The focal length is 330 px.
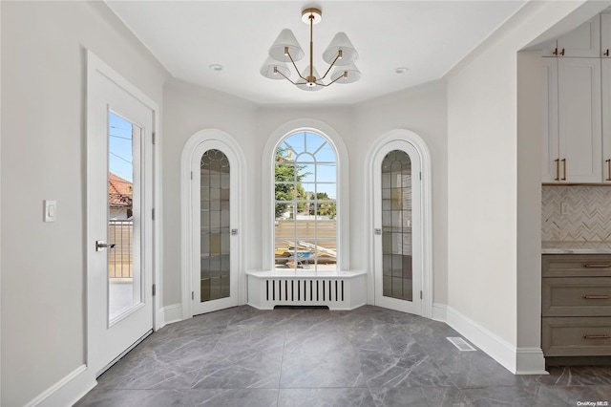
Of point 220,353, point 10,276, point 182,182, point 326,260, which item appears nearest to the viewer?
point 10,276

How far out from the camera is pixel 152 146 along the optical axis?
310 cm

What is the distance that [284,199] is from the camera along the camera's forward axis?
4207 millimetres

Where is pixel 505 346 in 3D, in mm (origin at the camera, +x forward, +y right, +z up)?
(2461, 1491, -1064)

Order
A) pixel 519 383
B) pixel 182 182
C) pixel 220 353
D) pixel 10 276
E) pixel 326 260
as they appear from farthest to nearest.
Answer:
pixel 326 260
pixel 182 182
pixel 220 353
pixel 519 383
pixel 10 276

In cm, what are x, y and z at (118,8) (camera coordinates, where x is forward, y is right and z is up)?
(218, -123, 129)

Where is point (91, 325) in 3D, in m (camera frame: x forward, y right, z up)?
(2.14, -1.39, -0.79)

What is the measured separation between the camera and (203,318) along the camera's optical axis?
11.5ft

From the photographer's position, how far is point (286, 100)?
3955 millimetres

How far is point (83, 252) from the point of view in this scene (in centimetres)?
211

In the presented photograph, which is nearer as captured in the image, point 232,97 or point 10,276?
point 10,276

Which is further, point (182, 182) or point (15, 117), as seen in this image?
point (182, 182)

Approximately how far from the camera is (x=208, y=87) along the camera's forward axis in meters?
3.57

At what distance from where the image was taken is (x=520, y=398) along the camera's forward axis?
6.66ft

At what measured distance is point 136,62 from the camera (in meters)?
2.76

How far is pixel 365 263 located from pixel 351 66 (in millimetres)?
2500

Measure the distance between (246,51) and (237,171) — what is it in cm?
155

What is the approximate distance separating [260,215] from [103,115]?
84.5 inches

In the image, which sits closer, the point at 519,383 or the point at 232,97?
the point at 519,383

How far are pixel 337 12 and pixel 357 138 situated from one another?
6.68 ft

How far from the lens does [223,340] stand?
115 inches

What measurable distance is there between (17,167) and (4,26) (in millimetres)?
652

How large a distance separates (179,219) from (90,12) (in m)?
1.93
